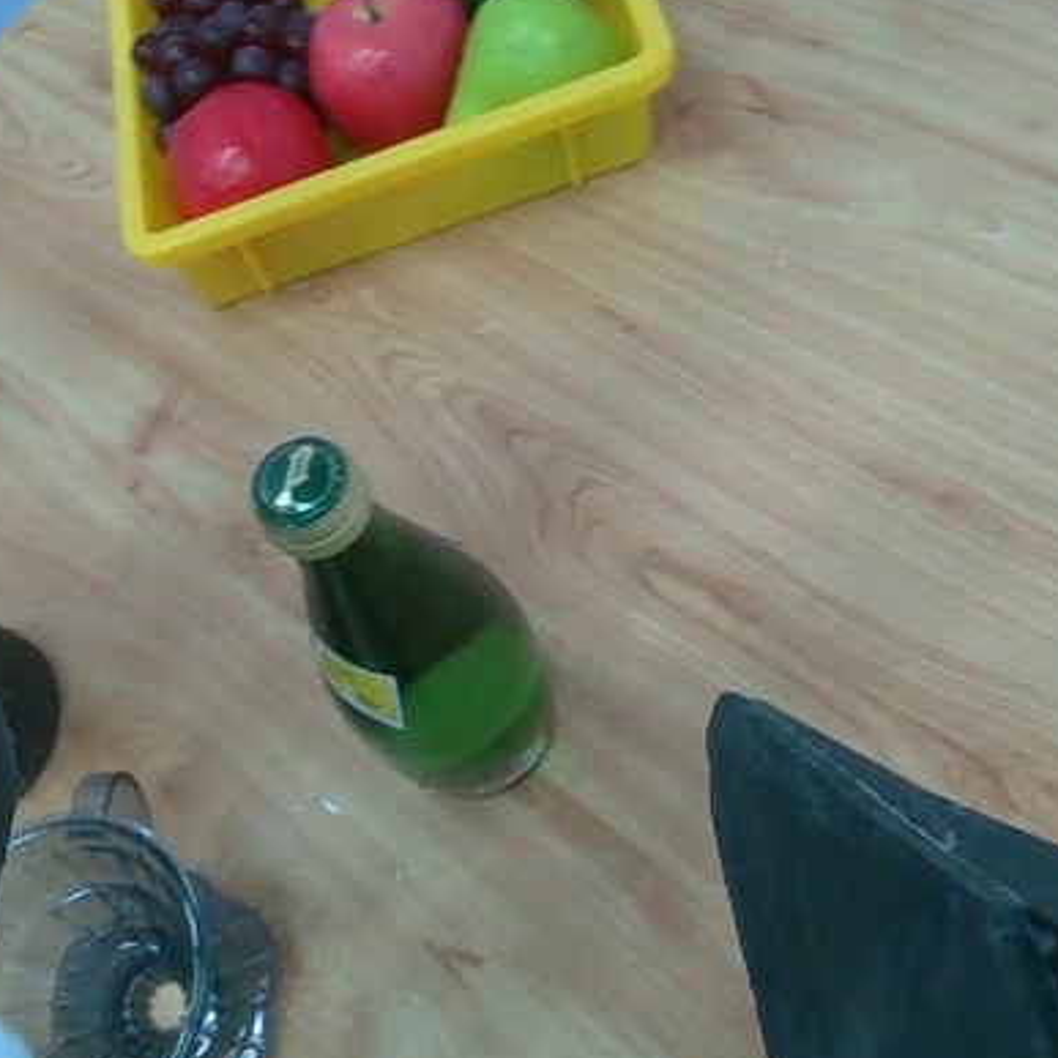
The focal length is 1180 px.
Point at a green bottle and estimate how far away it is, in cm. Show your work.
Pixel: (419, 624)
Opposite edges: (325, 676), (466, 555)
Size in pixels = sqrt((466 - 325)^2 + (676 - 555)^2) = 186 px
Physical size ≈ 5.4 cm
Depth = focal length * physical size / size in pixels = 1180 * 5.4 / 186 = 34.3 cm
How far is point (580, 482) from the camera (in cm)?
47.2
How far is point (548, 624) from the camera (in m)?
0.45
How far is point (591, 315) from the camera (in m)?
0.50
